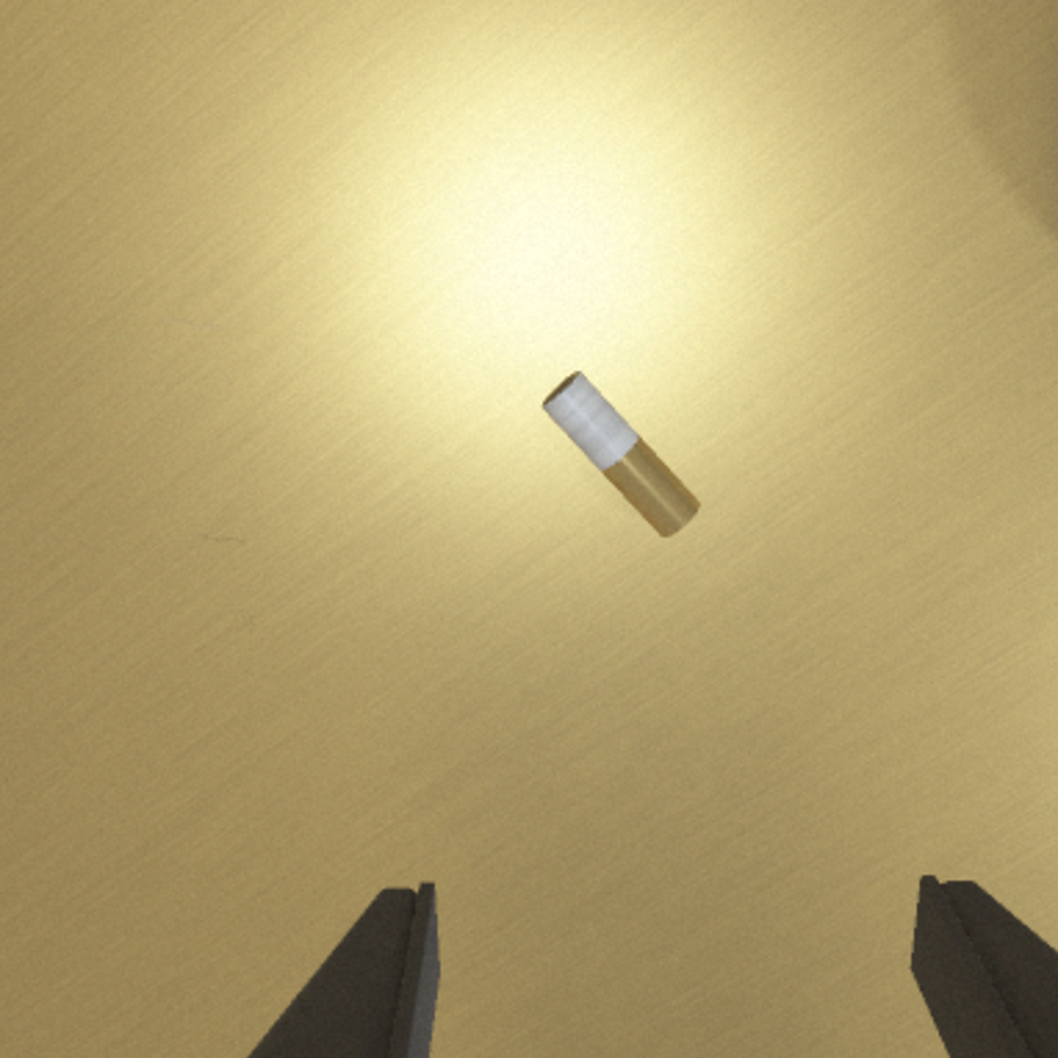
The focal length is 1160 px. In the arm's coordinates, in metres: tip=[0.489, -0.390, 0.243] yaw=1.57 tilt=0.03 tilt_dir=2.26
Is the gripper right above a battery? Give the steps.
Battery: pixel (621, 455)
Going straight down, the gripper lands at: (570, 426)
Offset right in the picture ≈ 0.013 m
Offset up in the picture ≈ -0.008 m
Picture right, in the arm's axes = (cos(yaw), sin(yaw)) = (cos(1.57), sin(1.57)) = (0.001, 1.000)
Picture up, in the arm's axes = (-sin(yaw), cos(yaw)) = (-1.000, 0.001)
Move = offset right × picture right + offset up × picture up = 0.013 × (0.001, 1.000) + (-0.008) × (-1.000, 0.001) = (0.008, 0.013) m
Target = tip + move = (0.489, -0.390) + (0.008, 0.013) = (0.497, -0.377) m
Distance to move = √(0.008² + 0.013²) = 0.015 m
Lined up (within 0.02 m)? 0.015 < 0.02, so yes
